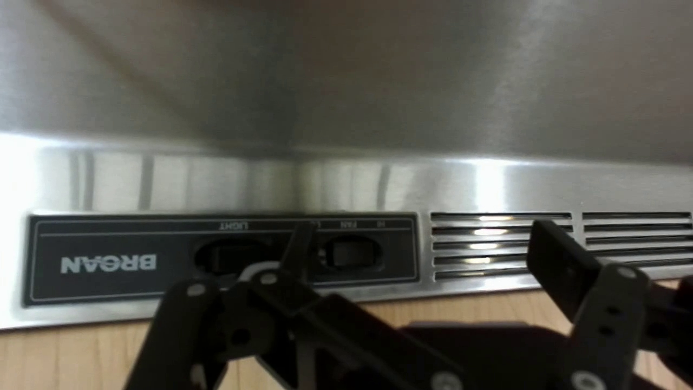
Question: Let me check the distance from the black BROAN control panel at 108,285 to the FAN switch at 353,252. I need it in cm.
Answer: 8.8

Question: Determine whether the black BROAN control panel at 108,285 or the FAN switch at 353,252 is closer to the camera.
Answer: black BROAN control panel

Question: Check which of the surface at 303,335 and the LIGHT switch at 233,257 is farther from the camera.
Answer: LIGHT switch at 233,257

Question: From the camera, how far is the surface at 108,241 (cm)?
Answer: 13.7

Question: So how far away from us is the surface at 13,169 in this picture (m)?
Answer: 0.132

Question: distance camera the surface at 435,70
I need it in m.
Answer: 0.127

